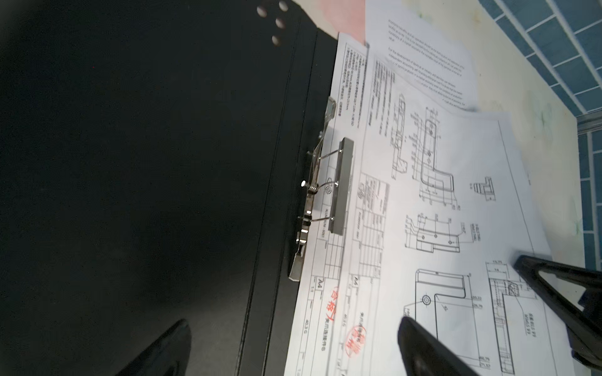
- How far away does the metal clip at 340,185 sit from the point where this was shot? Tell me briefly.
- 15.5 centimetres.
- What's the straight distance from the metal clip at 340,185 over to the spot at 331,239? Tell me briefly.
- Best guess: 4.4 centimetres.
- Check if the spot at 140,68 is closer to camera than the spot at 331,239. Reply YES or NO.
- YES.
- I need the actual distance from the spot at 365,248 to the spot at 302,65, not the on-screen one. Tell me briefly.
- ~15.7 centimetres
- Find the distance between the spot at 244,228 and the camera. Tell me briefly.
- The camera is 14.2 centimetres from the spot at 244,228.
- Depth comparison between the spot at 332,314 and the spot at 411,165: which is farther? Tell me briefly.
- The spot at 411,165 is further.
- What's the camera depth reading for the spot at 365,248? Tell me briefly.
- Roughly 18.9 centimetres from the viewpoint.
